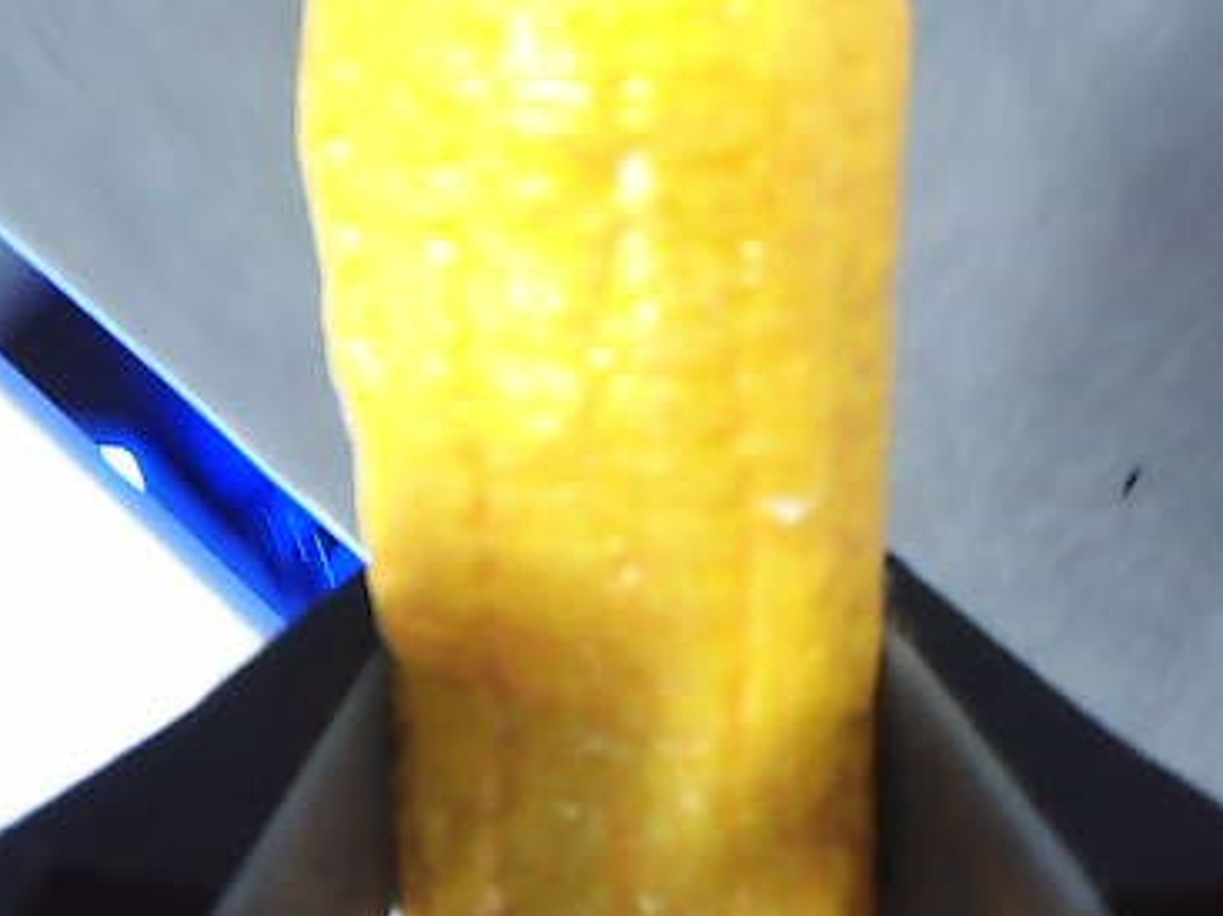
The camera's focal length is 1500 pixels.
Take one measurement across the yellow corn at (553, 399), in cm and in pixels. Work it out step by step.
True size ≈ 3.7 cm
Edges: (342, 399), (887, 399)
Apparent size = 887 - 342 = 545 px
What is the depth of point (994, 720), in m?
0.098
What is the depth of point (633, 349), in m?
0.092
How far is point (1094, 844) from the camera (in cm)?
8.4
